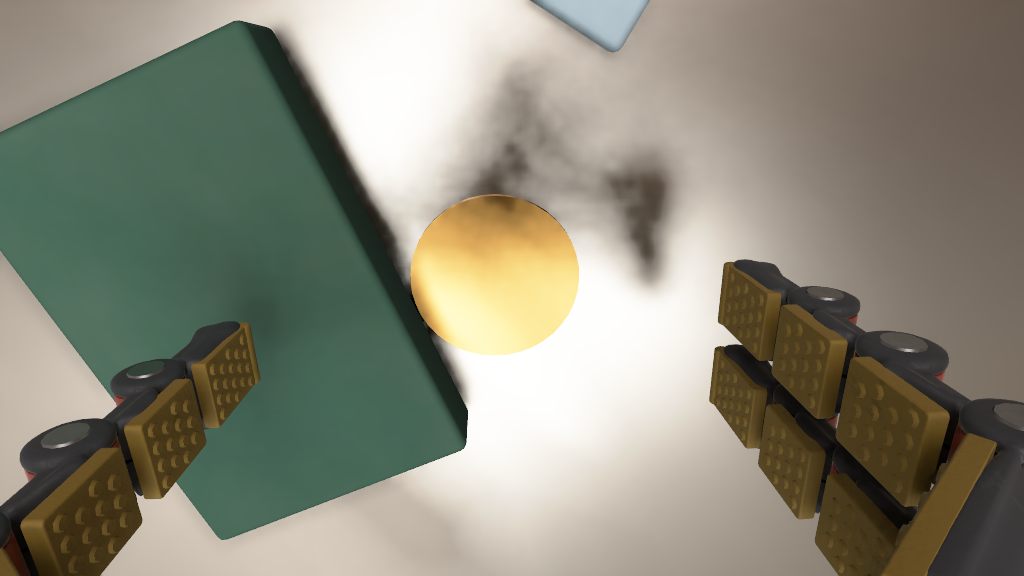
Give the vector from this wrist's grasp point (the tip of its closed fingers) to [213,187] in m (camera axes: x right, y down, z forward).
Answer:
(-0.080, -0.045, 0.000)

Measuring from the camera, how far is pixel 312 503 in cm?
20.7

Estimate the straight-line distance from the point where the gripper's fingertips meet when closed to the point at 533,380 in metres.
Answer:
0.06

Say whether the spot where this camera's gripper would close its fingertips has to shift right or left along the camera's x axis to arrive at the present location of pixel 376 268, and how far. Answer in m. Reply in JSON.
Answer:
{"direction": "left", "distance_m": 0.036}

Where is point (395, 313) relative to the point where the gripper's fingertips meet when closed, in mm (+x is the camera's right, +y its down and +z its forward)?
(-30, -7, 17)

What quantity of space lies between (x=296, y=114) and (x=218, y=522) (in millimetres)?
147

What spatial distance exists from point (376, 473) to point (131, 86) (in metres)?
0.14

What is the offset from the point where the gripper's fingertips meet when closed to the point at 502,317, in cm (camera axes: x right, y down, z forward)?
(0.3, -0.5, 4.3)

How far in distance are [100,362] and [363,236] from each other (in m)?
0.09

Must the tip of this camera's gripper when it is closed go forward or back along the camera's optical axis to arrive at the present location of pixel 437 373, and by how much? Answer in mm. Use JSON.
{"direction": "forward", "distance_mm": 34}

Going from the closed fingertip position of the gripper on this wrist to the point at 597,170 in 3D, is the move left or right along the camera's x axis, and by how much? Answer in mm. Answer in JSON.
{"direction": "right", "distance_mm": 36}

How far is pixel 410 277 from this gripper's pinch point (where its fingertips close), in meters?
0.05

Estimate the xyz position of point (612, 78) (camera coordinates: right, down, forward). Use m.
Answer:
(0.033, -0.068, 0.188)

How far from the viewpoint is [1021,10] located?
0.19 meters

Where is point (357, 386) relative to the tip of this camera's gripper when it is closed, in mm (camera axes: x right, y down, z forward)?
(-44, 17, 24)

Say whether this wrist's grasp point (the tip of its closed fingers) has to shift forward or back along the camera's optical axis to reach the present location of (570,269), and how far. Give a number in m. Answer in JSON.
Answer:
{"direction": "forward", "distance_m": 0.038}

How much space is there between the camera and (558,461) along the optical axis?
9.32 inches

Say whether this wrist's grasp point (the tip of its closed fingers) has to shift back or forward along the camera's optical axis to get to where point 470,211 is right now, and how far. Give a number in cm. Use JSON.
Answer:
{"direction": "forward", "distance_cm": 2.9}

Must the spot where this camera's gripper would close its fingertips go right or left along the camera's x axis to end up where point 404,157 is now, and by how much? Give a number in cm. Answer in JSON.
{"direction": "left", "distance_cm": 2.9}

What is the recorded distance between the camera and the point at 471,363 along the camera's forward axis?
0.22 metres
